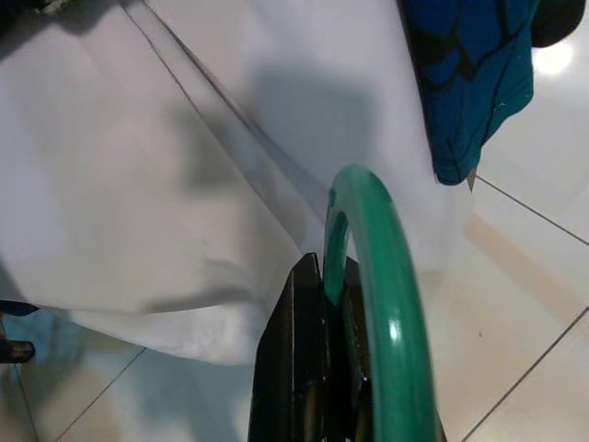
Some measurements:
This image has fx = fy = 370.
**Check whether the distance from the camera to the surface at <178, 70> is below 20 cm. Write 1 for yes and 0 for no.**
1

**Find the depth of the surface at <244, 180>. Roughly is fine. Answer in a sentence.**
Seen from the camera, the surface at <244, 180> lies at a depth of 15 cm.

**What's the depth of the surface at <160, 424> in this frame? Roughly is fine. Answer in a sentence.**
In this image, the depth of the surface at <160, 424> is roughly 85 cm.

